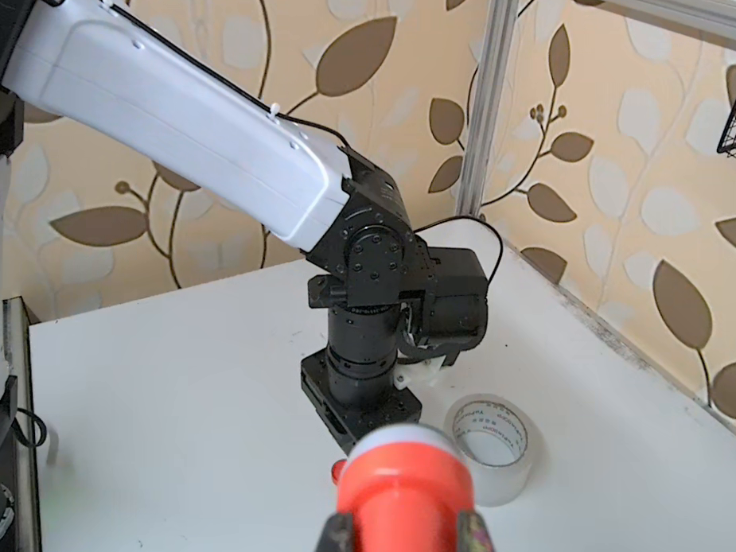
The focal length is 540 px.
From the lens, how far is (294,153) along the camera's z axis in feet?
1.088

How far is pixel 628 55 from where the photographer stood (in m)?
0.668

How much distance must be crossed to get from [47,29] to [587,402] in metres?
0.641

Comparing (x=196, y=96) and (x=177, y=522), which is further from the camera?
(x=177, y=522)

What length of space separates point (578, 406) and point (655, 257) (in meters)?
0.221

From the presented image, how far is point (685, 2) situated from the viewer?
577mm

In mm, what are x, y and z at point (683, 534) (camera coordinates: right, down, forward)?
(320, 242, 532)

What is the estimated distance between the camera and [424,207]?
1010 millimetres

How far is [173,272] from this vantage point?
83.5 centimetres

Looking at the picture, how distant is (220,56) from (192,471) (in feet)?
1.546

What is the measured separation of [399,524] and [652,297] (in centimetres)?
74.8

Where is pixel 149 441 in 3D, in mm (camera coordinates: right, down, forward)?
(-228, 161, 591)

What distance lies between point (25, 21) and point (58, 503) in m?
0.429

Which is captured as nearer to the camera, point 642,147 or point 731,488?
point 731,488

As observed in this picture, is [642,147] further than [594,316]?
No

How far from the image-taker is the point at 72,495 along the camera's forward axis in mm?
541

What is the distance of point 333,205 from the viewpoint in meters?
0.350

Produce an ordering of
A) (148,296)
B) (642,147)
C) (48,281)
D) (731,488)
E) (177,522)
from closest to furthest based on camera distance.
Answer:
1. (177,522)
2. (731,488)
3. (642,147)
4. (48,281)
5. (148,296)

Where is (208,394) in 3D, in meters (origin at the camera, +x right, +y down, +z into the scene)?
(-0.182, 0.126, 0.643)

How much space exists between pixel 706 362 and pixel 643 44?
0.392 m

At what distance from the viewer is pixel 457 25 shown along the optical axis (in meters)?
0.836

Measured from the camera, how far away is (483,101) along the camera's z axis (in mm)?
908

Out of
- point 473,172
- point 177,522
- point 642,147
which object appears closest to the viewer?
point 177,522
